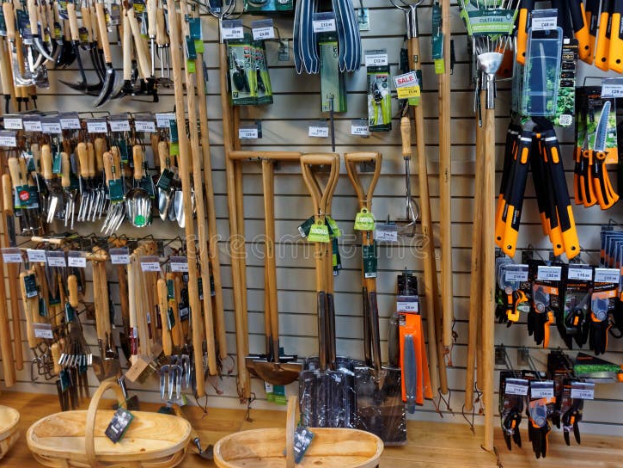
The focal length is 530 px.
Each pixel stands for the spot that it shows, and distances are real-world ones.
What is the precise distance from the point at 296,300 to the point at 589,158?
59.9 inches

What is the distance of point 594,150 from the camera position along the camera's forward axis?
2.19m

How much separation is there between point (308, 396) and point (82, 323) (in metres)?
1.37

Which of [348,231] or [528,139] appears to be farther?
[348,231]

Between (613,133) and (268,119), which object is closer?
(613,133)

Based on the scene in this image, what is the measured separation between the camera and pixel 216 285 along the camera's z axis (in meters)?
2.59

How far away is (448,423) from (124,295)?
1.81 m

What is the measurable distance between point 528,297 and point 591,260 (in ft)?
1.31

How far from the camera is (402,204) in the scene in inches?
101

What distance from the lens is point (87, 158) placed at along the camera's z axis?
2.51m

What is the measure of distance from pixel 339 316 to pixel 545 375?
3.38ft

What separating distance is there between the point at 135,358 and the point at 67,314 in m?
0.46

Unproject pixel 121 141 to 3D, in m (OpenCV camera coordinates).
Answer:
(-0.92, -0.45, 2.55)

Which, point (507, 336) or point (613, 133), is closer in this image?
point (613, 133)

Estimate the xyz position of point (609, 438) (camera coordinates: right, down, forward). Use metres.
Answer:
(1.47, 1.01, 2.60)

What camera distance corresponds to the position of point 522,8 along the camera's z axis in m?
2.15

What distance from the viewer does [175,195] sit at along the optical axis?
8.40ft

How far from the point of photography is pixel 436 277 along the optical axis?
252 cm

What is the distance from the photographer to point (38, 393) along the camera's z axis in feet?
10.5

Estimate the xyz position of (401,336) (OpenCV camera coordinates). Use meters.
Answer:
(0.42, 0.47, 2.43)

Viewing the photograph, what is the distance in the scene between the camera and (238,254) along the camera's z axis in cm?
265
